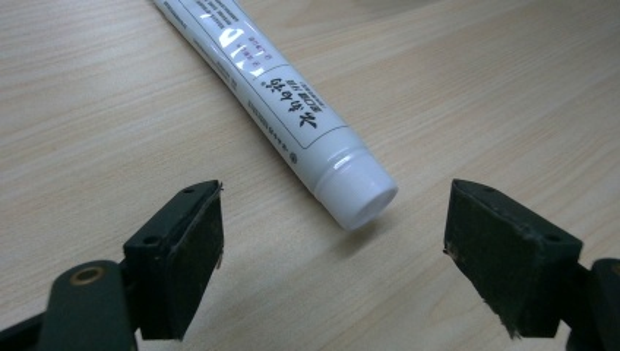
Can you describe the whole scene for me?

A white tube with dark printed lettering lies at an angle on a light wood-grain surface, with its cap end toward the camera. Two black gripper fingers reach in from the lower left and lower right, open on either side. The top end of the tube runs out of the frame.

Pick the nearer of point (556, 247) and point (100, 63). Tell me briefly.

Point (556, 247) sits closer.

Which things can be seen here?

A white tube with a cap, a light wood-grain surface and two black gripper fingers.

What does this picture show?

It shows a white capped tube lying on a pale wooden-looking surface, with the two black fingers of an open gripper in front of it.

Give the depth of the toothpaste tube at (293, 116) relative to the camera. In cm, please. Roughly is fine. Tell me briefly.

About 13 centimeters.

